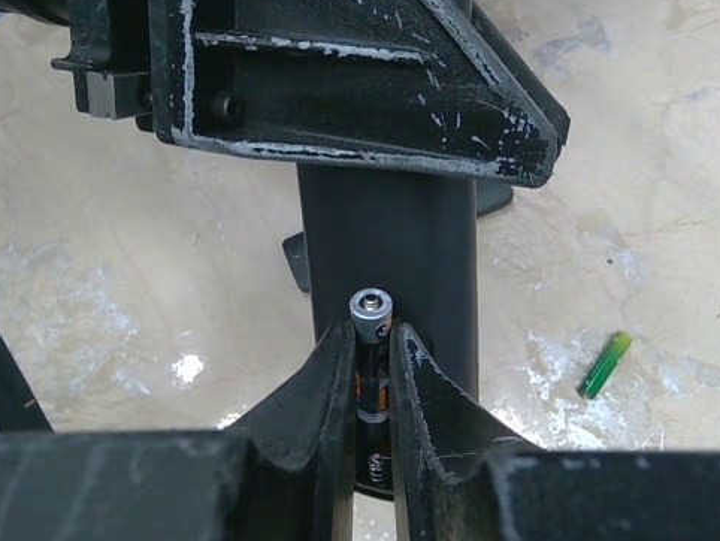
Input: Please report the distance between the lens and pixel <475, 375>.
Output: around 6.6 inches
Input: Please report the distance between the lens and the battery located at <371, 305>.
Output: around 5.6 inches
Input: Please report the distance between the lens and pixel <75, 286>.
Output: around 16.0 inches
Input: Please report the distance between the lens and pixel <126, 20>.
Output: around 4.8 inches
